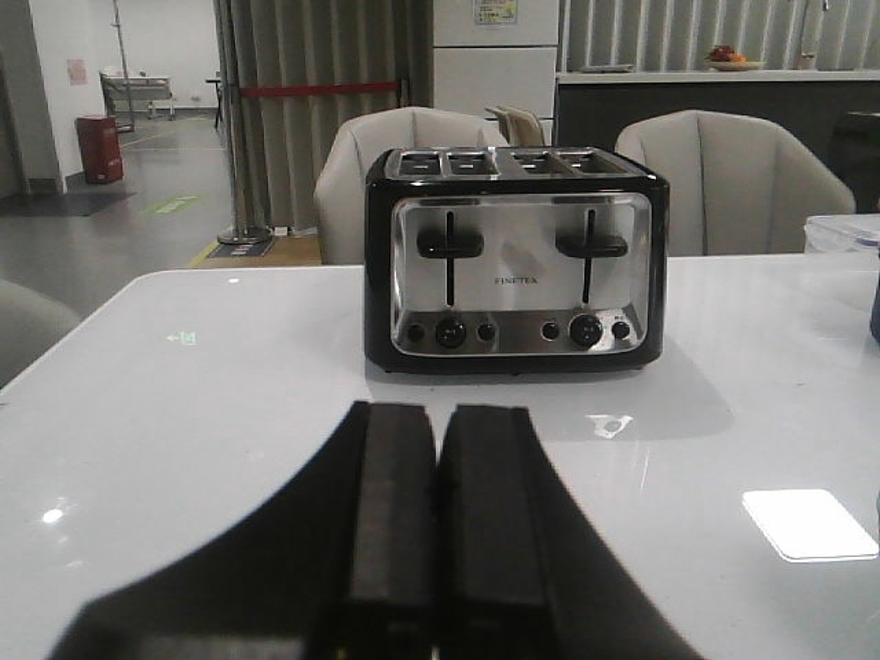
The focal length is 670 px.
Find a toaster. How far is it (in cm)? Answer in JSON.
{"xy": [514, 260], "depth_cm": 56.4}
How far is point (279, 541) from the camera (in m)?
0.075
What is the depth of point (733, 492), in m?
0.440
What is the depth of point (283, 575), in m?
0.069
